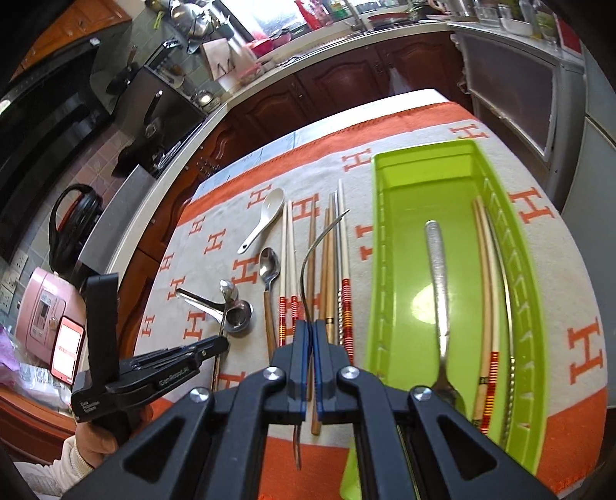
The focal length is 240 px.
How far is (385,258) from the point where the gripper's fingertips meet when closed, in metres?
0.091

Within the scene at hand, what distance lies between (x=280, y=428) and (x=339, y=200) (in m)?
0.253

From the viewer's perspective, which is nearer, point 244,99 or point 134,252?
point 134,252

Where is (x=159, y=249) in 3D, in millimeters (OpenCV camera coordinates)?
(-414, -44, 559)

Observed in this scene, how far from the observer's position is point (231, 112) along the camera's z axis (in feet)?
2.961

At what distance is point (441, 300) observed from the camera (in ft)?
0.528

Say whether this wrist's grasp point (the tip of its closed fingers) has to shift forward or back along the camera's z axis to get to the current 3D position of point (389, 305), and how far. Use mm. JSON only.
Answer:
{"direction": "forward", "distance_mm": 45}

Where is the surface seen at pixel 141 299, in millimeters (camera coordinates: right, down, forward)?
(-427, 87, 484)

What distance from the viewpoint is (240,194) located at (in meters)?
0.424

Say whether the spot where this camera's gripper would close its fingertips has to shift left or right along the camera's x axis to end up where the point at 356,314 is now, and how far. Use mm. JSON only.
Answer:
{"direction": "right", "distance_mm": 40}

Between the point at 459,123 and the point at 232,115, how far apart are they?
1.011 meters

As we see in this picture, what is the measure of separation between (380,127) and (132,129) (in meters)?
1.279

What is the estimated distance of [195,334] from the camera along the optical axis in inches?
11.31

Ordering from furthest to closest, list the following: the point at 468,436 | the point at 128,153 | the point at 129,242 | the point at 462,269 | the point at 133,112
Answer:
the point at 133,112, the point at 128,153, the point at 129,242, the point at 462,269, the point at 468,436

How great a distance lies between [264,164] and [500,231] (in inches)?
16.74

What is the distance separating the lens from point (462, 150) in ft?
0.606

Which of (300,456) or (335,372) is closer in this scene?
(335,372)

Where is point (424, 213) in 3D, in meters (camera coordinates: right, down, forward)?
(0.115, -0.052, 0.212)

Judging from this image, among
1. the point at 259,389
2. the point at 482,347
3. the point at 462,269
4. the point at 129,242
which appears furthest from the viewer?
the point at 129,242

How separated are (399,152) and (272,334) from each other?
0.745 feet

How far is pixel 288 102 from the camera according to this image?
34.30 inches

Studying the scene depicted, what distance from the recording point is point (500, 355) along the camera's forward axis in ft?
0.388

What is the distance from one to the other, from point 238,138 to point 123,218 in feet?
2.223

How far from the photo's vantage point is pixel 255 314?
25.4 cm

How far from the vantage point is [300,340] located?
100 millimetres

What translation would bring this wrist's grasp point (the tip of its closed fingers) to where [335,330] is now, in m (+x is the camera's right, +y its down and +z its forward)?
(0.021, 0.020, 0.068)

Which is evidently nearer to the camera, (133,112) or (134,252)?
(134,252)
